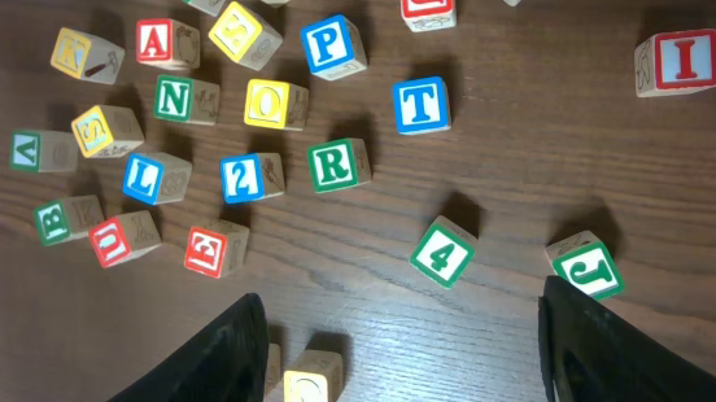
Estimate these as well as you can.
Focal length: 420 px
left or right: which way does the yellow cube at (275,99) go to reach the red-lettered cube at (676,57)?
Right
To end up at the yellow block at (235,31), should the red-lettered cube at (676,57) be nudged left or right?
Left
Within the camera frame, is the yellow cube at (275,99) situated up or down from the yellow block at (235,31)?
Down
